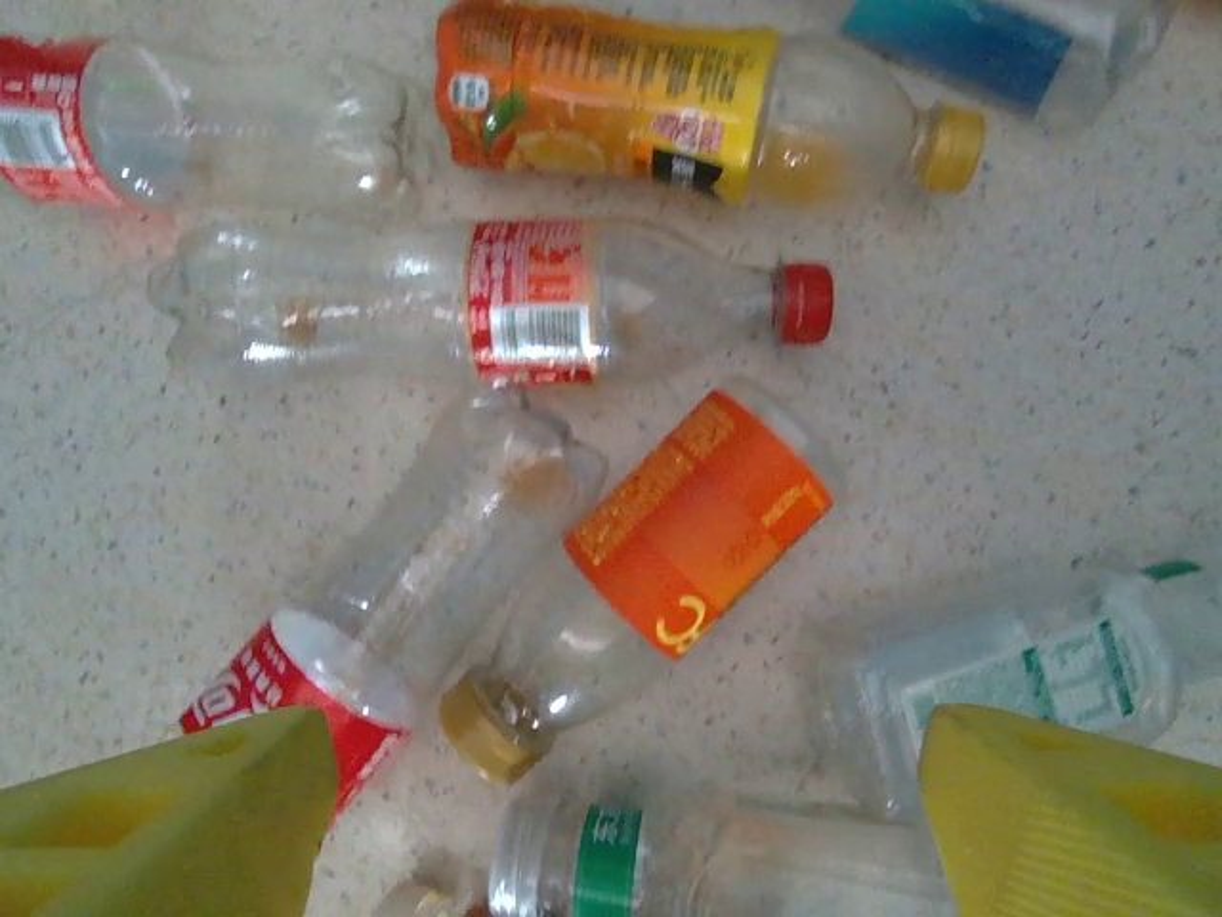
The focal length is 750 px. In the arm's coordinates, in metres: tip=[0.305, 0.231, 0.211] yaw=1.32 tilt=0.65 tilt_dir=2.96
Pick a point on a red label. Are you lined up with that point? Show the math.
Red label: pixel (48, 163)
Going straight down, the gripper lands at: (645, 660)
Offset right in the image ~ -0.227 m
Offset up in the image ~ 0.185 m
Image right, in the arm's axes = (cos(yaw), sin(yaw)) = (cos(1.32), sin(1.32)) = (0.248, 0.969)
Image up, in the arm's axes = (-sin(yaw), cos(yaw)) = (-0.969, 0.248)
Move = offset right * image right + offset up * image up = -0.227 * (0.248, 0.969) + 0.185 * (-0.969, 0.248) = (-0.236, -0.174) m
New position = tip + move = (0.305, 0.231) + (-0.236, -0.174) = (0.069, 0.057) m
Distance to move = sqrt((-0.236)**2 + (-0.174)**2) = 0.293 m
Lined up (within 0.02 m)? 0.293 >= 0.02, so no
